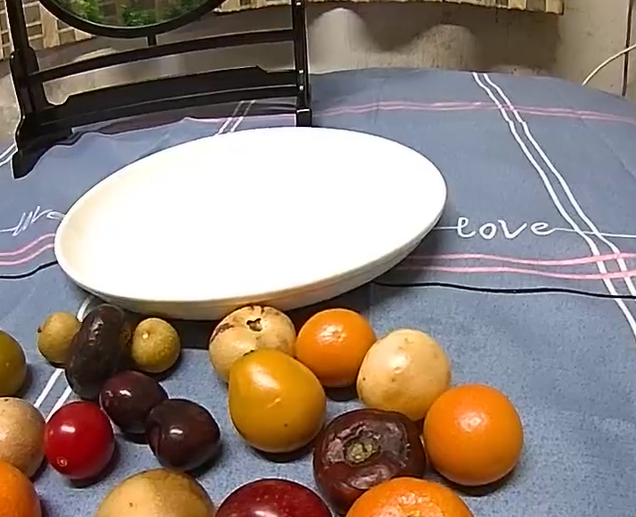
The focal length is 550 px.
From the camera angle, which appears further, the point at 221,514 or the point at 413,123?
the point at 413,123

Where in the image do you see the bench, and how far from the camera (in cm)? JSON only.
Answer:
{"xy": [608, 423], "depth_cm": 20.8}

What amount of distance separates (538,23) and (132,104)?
3.043 ft

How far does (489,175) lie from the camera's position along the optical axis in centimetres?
42.8

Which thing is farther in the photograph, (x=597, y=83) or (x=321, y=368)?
(x=597, y=83)

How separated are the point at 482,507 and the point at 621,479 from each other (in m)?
0.061

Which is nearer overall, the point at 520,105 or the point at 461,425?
the point at 461,425

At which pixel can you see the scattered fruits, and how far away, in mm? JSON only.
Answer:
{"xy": [206, 441], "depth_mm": 201}

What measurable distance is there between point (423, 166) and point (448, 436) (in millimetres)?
237

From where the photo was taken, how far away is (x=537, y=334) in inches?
10.34

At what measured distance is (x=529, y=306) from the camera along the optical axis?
0.924 feet

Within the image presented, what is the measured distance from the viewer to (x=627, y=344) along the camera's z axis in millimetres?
250

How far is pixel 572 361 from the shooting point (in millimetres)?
243

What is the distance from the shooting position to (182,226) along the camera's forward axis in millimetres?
386

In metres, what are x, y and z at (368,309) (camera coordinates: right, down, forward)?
(0.026, 0.026, 0.289)

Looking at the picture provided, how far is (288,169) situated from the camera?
1.465 ft

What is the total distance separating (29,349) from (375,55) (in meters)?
1.102

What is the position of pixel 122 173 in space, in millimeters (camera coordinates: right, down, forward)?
(-154, -73, 420)

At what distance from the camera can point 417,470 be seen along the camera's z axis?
183 millimetres
